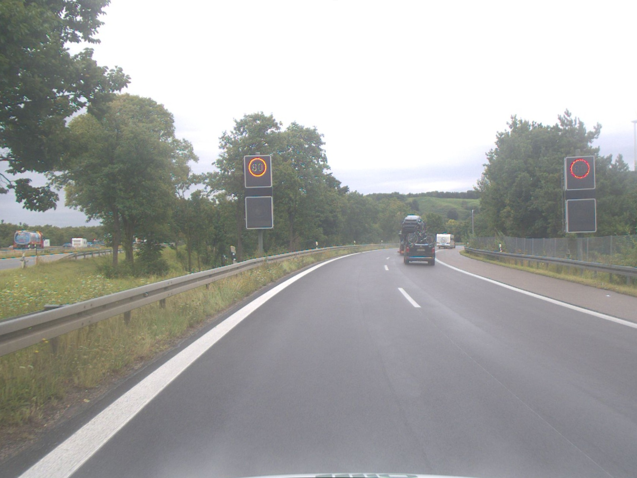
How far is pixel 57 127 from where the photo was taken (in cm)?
1022

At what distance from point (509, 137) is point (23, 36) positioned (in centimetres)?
4941

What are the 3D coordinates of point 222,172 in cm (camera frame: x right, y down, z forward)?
(-562, -373, 3773)

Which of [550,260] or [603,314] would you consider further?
[550,260]

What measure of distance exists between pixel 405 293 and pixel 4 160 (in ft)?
36.5

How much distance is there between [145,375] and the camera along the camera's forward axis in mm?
7148

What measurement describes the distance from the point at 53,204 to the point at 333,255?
40419 mm

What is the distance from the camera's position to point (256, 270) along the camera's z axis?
69.3 feet

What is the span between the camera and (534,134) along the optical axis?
189 ft

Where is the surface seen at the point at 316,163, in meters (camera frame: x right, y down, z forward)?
(-0.23, -7.22, 64.75)

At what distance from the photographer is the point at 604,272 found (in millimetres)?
25950

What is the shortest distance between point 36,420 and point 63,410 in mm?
473

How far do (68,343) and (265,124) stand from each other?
30.0 metres

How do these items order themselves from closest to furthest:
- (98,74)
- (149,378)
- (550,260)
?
1. (149,378)
2. (98,74)
3. (550,260)

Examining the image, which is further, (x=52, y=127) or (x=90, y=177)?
(x=90, y=177)

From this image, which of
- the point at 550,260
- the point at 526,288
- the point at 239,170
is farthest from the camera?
the point at 239,170

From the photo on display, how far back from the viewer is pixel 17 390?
5.89 m

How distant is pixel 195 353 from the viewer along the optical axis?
8.54m

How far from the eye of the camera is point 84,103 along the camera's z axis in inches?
396

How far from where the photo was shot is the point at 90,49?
387 inches

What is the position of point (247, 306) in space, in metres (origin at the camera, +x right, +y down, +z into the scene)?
(-1.58, 1.42, 14.39)

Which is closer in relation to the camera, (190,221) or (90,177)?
(90,177)

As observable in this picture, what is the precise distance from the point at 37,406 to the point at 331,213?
7239cm
